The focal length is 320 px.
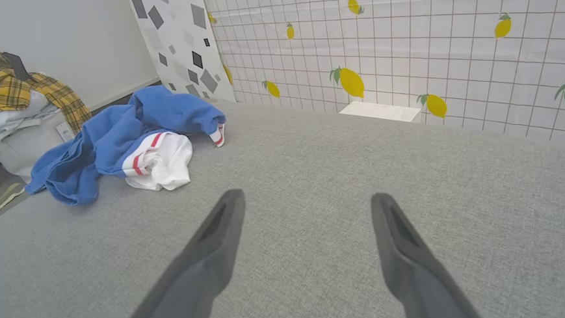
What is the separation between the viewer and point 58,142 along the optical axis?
134.4 cm

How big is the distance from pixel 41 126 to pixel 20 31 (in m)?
0.647

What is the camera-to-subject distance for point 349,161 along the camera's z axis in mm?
336

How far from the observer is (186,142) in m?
0.420

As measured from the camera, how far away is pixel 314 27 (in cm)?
96.9

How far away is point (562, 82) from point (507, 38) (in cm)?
14.7

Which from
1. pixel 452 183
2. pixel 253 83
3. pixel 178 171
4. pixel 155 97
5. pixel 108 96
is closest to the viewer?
pixel 452 183

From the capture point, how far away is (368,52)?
2.949 ft

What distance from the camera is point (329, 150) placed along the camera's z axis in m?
0.365

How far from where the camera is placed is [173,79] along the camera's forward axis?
1636 millimetres

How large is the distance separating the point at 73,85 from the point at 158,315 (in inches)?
83.31

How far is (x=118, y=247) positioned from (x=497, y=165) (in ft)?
1.185

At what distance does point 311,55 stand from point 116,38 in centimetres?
141.5

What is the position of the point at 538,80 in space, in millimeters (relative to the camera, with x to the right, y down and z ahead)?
(563, -172, 677)

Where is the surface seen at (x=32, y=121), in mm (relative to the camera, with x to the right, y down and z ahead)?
(-967, -146, 1268)

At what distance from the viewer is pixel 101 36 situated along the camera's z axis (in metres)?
1.842

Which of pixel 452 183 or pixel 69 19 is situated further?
pixel 69 19

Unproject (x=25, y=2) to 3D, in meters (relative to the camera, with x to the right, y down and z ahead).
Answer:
(-1.233, -0.751, 1.573)

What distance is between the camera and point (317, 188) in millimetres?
305

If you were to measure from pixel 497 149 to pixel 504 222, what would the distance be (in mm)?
116

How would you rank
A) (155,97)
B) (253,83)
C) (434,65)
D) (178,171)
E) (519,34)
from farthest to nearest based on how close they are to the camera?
(253,83) → (434,65) → (519,34) → (155,97) → (178,171)

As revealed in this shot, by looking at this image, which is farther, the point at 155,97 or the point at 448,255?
the point at 155,97

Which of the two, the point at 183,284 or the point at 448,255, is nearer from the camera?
the point at 183,284
